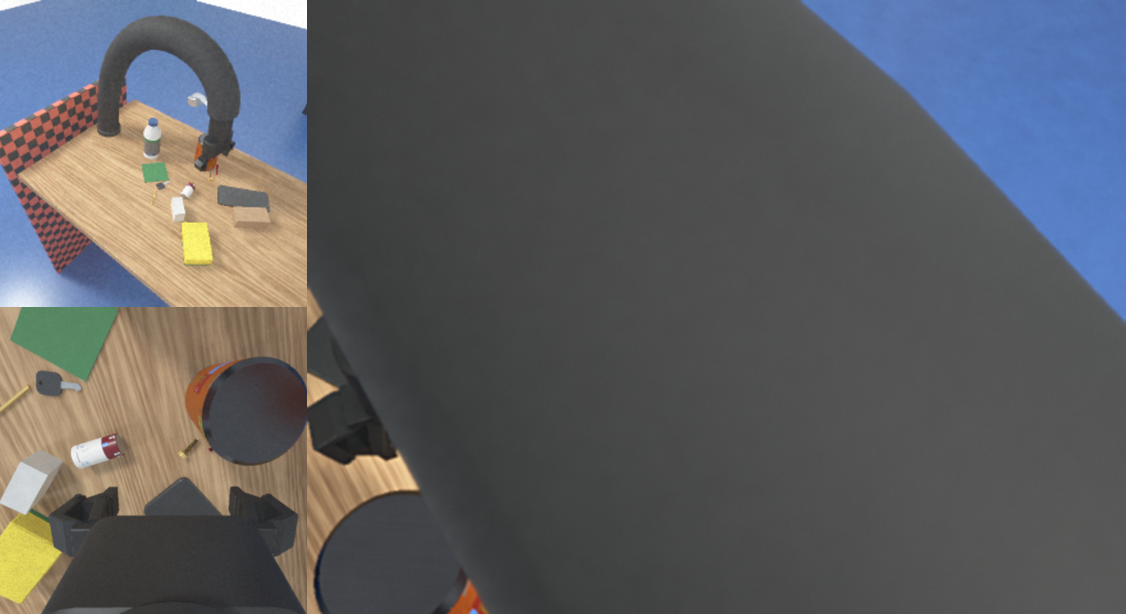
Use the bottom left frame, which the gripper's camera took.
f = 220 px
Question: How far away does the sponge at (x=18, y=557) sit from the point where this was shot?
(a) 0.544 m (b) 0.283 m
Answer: b

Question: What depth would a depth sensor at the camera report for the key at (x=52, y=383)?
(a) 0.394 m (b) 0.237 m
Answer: b

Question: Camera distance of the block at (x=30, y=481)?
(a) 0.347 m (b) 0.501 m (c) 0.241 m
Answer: c

